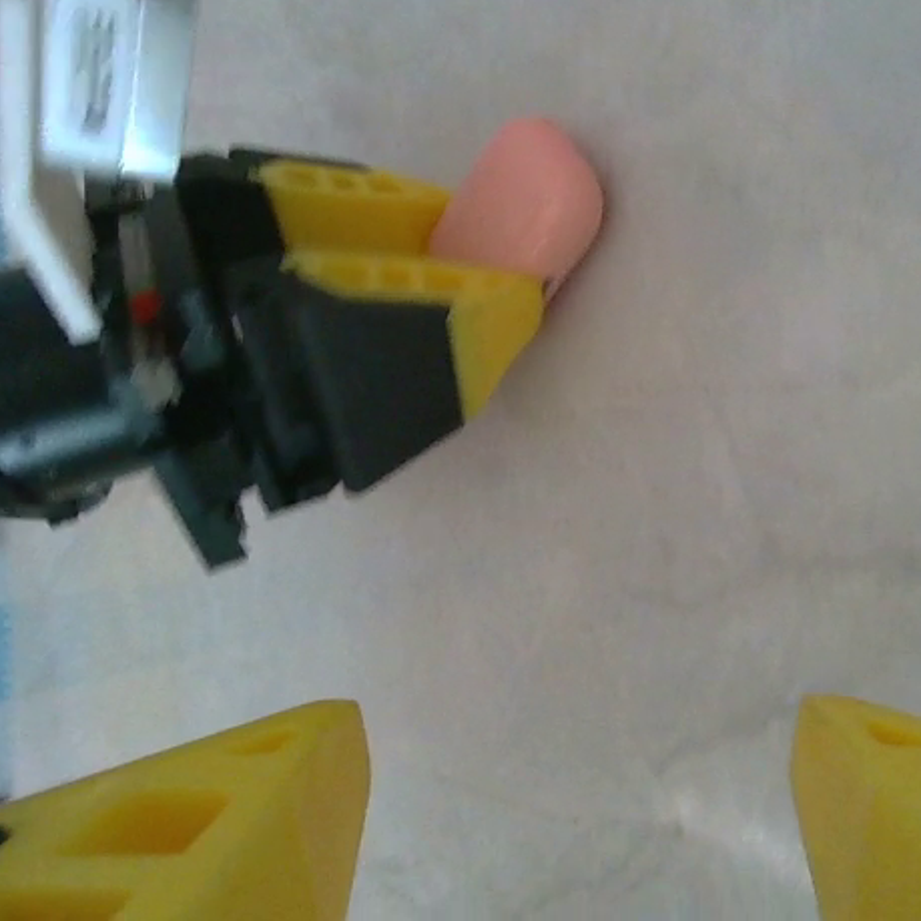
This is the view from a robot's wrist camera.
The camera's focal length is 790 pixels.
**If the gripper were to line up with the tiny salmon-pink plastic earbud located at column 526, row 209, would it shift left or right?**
Left

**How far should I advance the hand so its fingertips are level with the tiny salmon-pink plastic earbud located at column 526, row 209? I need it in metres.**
0.144 metres

